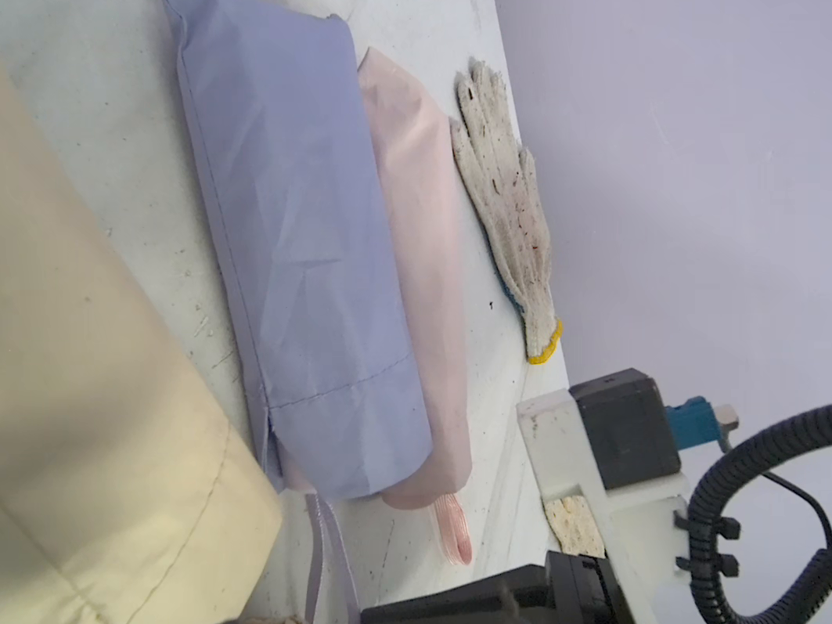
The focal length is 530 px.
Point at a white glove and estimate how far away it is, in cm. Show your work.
Pixel: (496, 164)
Opposite edges: (462, 74), (559, 335)
Apparent size = √((559 - 462)² + (335 - 74)²) = 278 px
True size ≈ 22.7 cm
Depth = focal length · true size / apparent size = 530 · 22.7 / 278 = 43.3 cm
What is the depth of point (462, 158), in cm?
35.9
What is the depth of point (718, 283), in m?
0.51
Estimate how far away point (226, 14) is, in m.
0.16
